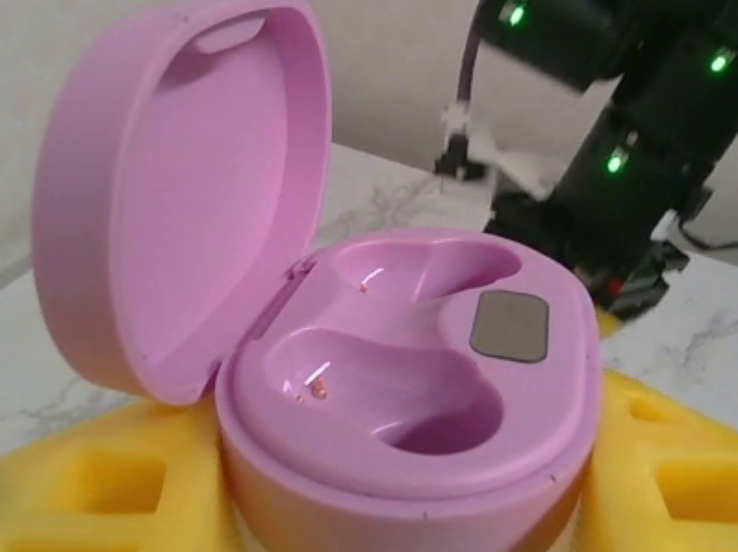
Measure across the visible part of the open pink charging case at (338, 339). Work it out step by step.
True size ≈ 5.9 cm
Edge pixels: (75, 68), (544, 550)
Size in pixels = sqrt((544 - 75)^2 + (550 - 68)^2) = 673 px
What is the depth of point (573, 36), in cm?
30.2
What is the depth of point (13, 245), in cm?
62.8
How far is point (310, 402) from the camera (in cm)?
7.3
